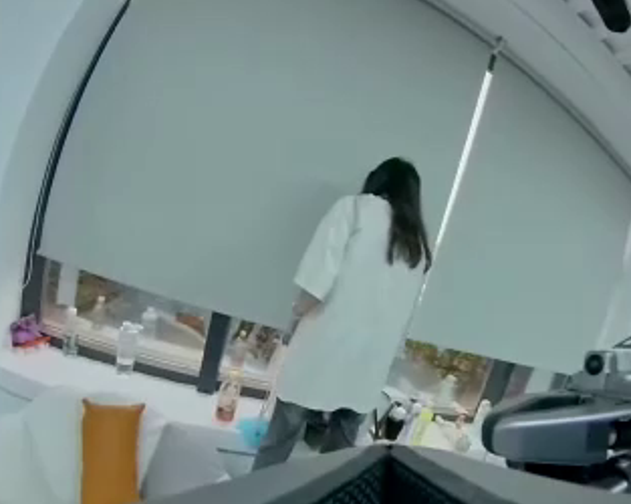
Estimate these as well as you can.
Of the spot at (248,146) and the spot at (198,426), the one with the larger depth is the spot at (248,146).
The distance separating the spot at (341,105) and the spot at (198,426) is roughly 1.42 m.
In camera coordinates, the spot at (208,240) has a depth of 1.27 m.
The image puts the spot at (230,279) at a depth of 1.28 m.
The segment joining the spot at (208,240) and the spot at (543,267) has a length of 1.77 m.
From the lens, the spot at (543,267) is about 1.46 m away.
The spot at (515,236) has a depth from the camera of 1.43 m.
